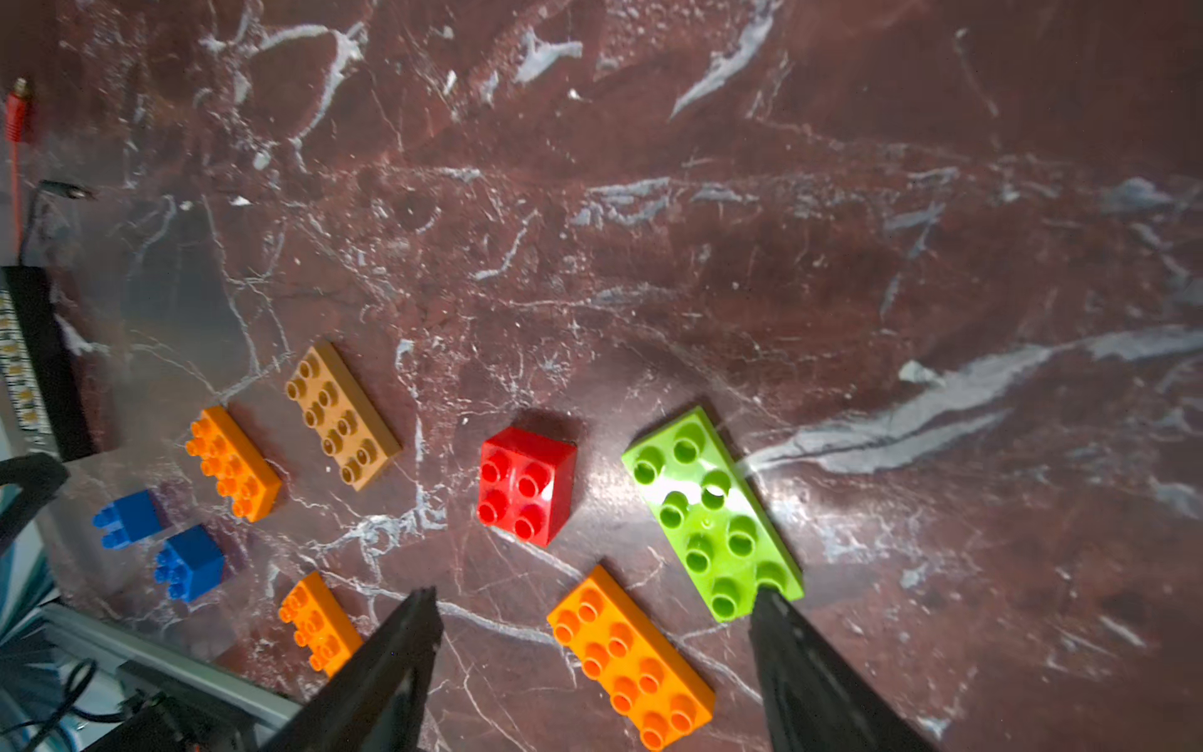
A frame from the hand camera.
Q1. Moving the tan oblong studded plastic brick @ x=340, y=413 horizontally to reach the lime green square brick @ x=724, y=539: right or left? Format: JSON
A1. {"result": "right"}

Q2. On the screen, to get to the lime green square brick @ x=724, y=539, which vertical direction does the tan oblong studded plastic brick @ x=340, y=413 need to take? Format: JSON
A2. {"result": "down"}

